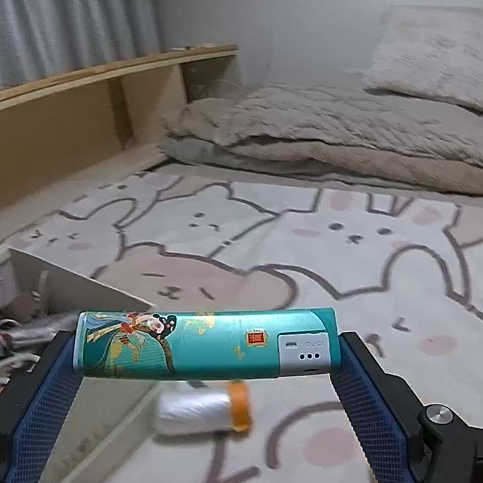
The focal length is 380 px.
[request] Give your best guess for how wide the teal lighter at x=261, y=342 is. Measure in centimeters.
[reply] 1.9 centimeters
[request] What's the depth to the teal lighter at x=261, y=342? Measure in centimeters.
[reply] 10.5 centimeters
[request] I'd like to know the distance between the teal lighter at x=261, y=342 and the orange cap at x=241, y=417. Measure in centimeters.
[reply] 23.0 centimeters
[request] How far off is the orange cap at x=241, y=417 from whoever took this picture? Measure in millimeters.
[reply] 298 millimeters
